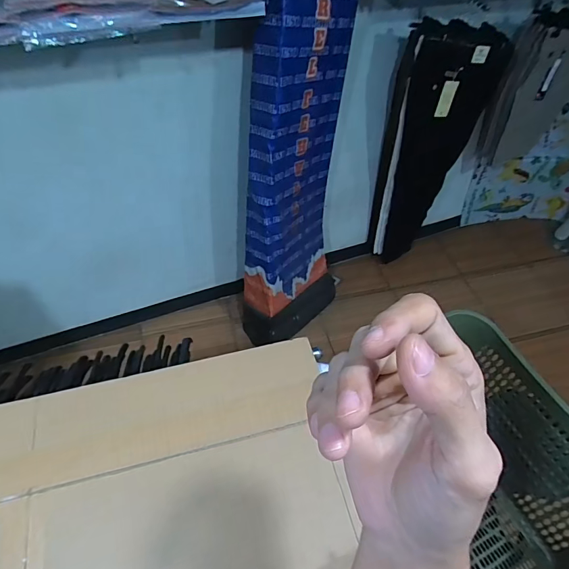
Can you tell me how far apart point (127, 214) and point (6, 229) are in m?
0.418

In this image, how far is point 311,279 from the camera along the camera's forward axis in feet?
5.839

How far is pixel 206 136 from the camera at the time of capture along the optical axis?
145.4cm

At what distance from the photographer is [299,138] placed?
1.352 meters

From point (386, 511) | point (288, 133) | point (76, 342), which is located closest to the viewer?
point (386, 511)

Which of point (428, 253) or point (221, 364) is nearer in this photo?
point (221, 364)

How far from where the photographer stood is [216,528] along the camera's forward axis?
1.530 ft

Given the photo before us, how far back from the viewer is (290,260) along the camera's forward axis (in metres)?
1.614

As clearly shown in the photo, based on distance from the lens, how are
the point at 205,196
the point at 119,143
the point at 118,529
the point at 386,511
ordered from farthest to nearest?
the point at 205,196, the point at 119,143, the point at 118,529, the point at 386,511

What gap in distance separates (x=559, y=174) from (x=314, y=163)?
1.486m

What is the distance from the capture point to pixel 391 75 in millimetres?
1586

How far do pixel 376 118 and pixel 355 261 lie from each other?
2.264 ft

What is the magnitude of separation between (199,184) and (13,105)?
2.042ft

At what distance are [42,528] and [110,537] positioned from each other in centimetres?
7.7

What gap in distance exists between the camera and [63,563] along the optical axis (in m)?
0.442

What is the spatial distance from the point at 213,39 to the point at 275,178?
1.545ft

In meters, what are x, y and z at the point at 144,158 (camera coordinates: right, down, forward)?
(-0.524, -0.471, 1.503)

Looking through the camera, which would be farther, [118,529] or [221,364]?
[221,364]

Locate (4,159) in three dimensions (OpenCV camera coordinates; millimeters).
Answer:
(-930, -414, 1336)

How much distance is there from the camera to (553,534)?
857 mm

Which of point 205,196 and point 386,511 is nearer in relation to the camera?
point 386,511

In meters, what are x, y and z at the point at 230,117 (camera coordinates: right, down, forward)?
(-0.196, -0.602, 1.452)

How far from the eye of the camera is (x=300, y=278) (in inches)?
67.46
